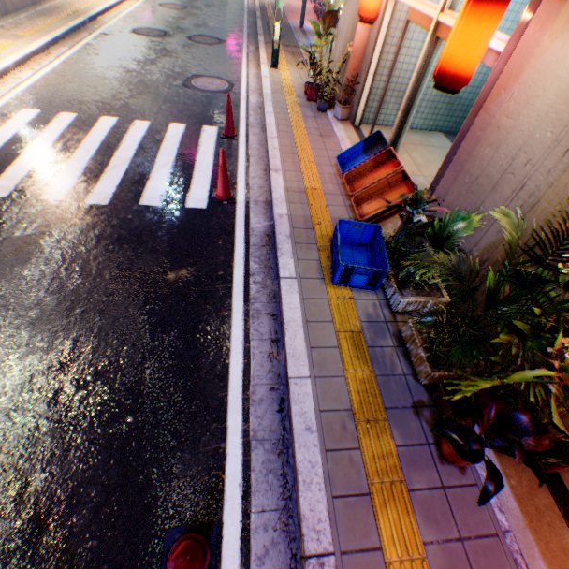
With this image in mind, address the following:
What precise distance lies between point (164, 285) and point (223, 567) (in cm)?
291

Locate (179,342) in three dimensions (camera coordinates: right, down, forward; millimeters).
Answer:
(-1196, 666, 3408)

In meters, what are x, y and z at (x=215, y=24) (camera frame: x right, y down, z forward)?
(-3.18, -12.03, 14.06)

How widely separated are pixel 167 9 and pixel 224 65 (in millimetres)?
8456

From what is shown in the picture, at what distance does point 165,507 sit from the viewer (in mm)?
2438

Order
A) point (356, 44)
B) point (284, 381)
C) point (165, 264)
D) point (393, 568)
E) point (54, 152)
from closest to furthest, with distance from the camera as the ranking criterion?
1. point (393, 568)
2. point (284, 381)
3. point (165, 264)
4. point (54, 152)
5. point (356, 44)

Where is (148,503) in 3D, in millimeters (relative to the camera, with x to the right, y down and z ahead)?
(-1116, 1793, 2445)

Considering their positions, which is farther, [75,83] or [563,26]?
[75,83]

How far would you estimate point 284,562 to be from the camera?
7.51ft

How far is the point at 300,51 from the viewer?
12004 mm

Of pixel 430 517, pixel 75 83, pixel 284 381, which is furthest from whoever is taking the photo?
pixel 75 83

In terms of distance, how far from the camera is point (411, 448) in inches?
109

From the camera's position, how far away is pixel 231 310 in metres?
3.79

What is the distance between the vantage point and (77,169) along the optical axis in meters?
5.34

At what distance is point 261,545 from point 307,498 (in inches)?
19.4

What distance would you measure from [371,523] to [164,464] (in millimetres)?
1800

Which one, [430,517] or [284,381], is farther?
[284,381]

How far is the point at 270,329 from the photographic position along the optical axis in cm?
365

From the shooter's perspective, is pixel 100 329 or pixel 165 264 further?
pixel 165 264

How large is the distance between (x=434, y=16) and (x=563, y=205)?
3.73 metres

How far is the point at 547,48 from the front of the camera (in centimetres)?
270

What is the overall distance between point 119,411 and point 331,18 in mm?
9028

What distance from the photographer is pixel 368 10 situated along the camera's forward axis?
6027mm
